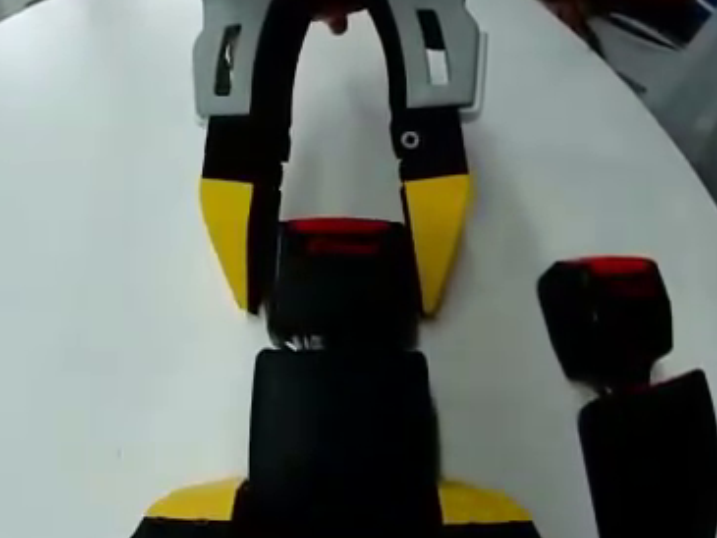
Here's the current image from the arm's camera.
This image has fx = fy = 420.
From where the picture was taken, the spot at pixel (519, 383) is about 5.6in away.
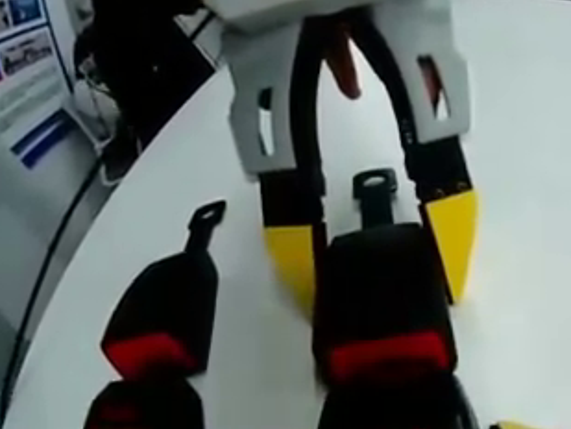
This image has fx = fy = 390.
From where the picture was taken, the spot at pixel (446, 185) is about 5.5in away.
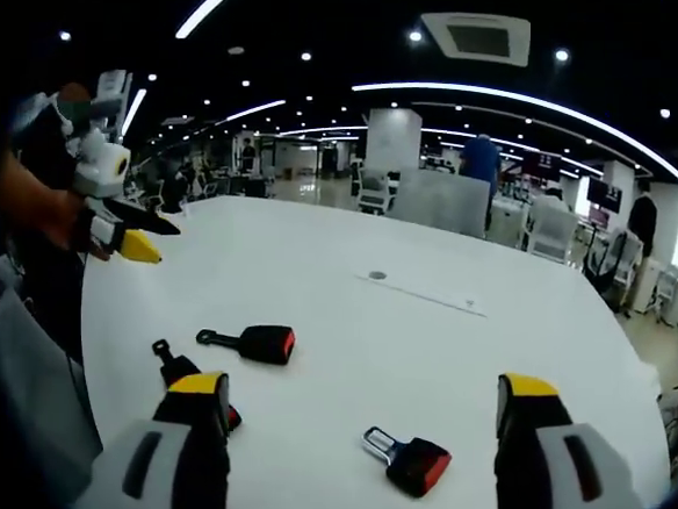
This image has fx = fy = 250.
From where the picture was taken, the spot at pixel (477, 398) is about 9.1in away.
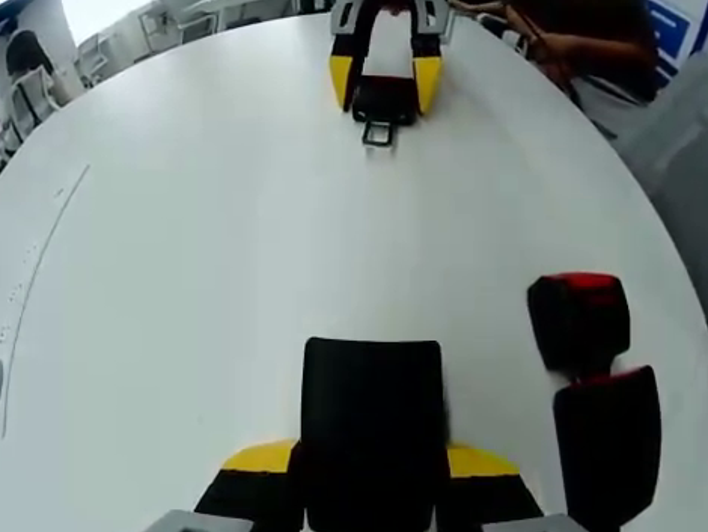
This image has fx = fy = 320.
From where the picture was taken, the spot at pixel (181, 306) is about 6.2in away.
